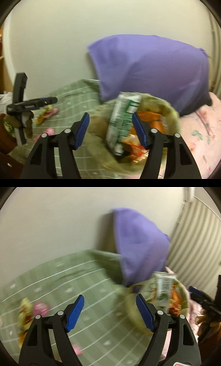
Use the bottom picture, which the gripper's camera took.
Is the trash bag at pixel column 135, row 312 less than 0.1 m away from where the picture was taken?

no

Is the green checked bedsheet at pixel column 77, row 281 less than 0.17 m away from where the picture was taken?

no

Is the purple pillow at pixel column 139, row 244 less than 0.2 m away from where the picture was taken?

no

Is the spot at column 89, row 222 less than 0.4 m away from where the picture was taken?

yes

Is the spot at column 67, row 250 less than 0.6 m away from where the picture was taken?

yes

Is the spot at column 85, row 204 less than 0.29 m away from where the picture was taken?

yes

